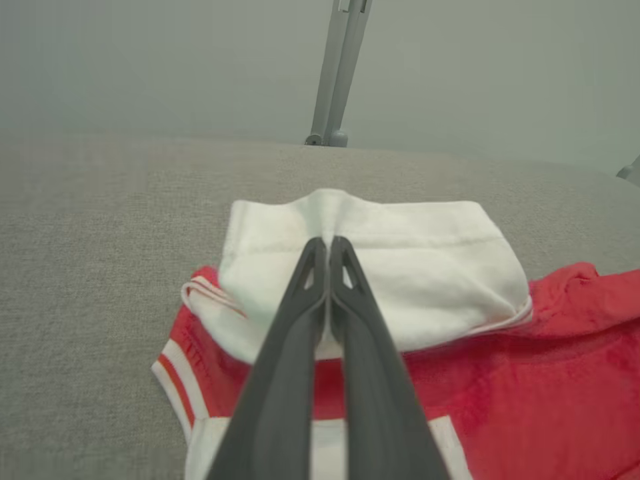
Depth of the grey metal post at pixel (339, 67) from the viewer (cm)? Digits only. 60.6
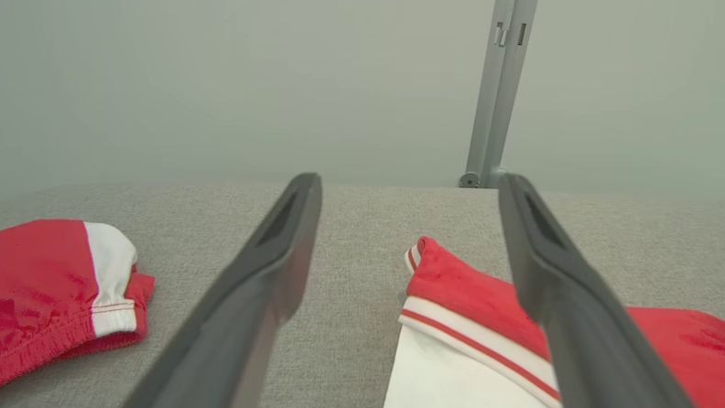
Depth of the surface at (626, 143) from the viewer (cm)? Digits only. 78.0
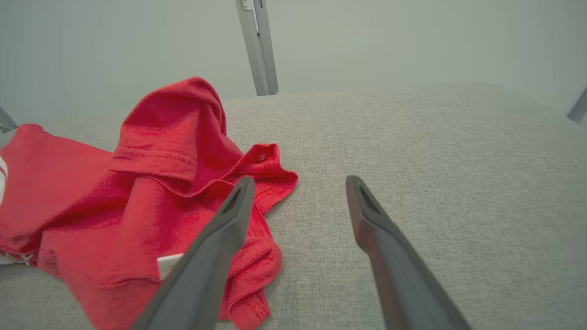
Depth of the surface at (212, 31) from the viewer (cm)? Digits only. 61.0
